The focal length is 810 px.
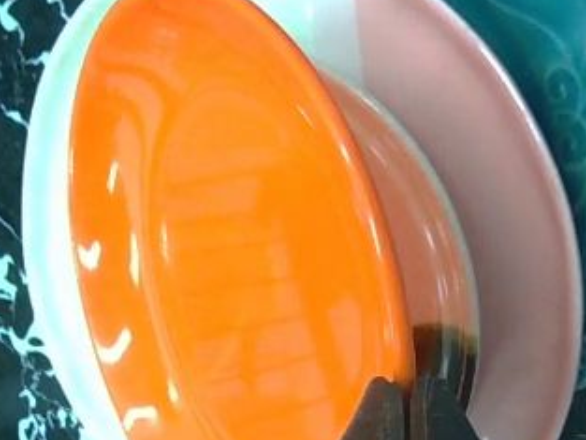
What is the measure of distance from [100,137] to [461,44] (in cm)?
9.3

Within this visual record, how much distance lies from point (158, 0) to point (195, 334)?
0.08 m

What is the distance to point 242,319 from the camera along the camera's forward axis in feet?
0.68

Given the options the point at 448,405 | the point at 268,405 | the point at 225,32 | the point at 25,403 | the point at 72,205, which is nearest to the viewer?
the point at 448,405

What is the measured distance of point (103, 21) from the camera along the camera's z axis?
0.20 meters

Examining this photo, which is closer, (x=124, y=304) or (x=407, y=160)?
(x=407, y=160)

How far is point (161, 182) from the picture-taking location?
0.21 m

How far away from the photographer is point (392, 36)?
0.703 ft

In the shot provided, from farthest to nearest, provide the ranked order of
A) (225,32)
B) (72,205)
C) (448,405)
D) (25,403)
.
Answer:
(25,403)
(72,205)
(225,32)
(448,405)

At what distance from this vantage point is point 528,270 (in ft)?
0.65

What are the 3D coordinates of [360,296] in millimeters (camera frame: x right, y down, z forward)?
(15, 17, 178)

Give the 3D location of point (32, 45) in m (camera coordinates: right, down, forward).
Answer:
(-0.102, -0.069, 0.353)

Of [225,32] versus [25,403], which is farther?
[25,403]

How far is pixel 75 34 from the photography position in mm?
278

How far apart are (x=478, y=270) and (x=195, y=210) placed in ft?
0.24

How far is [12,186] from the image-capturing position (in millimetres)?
373

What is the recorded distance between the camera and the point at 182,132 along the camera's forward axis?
202mm

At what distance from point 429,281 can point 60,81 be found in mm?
163

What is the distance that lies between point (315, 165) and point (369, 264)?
0.145 feet

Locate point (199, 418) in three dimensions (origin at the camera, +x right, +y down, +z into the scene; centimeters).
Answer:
(-2.4, 5.3, 22.0)

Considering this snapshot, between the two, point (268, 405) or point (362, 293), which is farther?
point (268, 405)

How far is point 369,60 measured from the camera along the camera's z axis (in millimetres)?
221

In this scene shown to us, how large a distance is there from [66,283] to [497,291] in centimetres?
16.8
